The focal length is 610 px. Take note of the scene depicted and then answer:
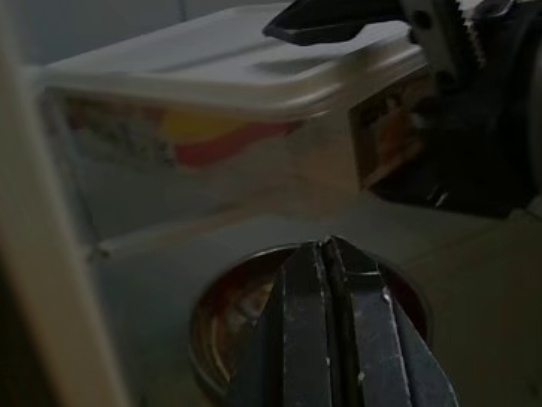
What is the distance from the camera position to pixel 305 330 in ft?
0.261

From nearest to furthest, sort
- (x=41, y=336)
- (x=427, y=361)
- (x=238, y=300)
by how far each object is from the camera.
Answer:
(x=427, y=361), (x=41, y=336), (x=238, y=300)

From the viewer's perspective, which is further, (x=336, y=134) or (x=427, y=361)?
(x=336, y=134)

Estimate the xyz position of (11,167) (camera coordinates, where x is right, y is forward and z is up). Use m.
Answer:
(-0.052, 0.124, 0.007)

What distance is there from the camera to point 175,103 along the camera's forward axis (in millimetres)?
243

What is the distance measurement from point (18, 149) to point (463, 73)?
12.1 cm

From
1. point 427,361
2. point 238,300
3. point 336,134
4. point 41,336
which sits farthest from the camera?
point 238,300

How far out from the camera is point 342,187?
0.223 meters

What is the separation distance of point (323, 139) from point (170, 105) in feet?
0.225

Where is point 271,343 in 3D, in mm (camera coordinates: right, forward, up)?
(0, 80, -18)

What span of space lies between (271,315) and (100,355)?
8.5 centimetres

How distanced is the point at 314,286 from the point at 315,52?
165 mm

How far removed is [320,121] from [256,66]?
43 millimetres

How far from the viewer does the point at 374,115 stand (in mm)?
215

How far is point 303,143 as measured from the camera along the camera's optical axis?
217 mm

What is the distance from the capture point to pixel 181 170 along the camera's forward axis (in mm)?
272

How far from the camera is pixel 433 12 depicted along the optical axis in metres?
0.165

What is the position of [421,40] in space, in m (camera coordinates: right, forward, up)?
(0.045, 0.178, 0.048)

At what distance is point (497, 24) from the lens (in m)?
0.173

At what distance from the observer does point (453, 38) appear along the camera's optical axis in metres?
0.169

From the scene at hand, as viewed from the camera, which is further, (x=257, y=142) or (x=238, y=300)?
(x=238, y=300)

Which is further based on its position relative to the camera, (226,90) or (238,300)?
(238,300)
